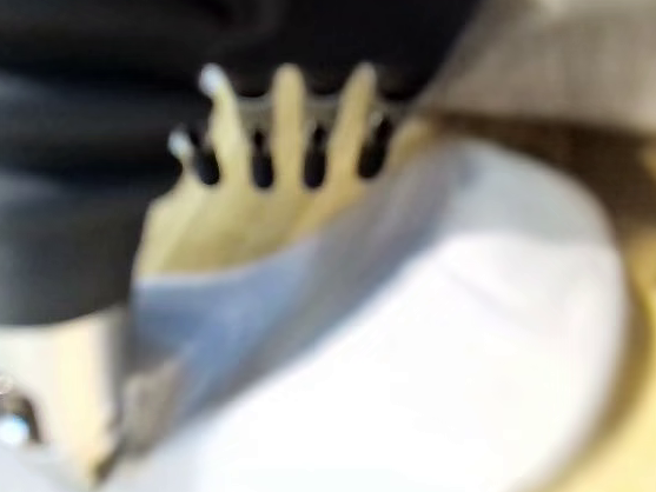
Subtracting the depth of the point at column 601, row 288 from that of the point at column 290, row 337 gives 2.4 centimetres.
How much farther the point at column 200, row 449 is than the point at column 25, row 407 from the camera: 3.4 centimetres.
The point at column 404, row 257 has a depth from the camera of 12.8 centimetres.
The point at column 519, row 121 sits 14.7 centimetres from the camera.
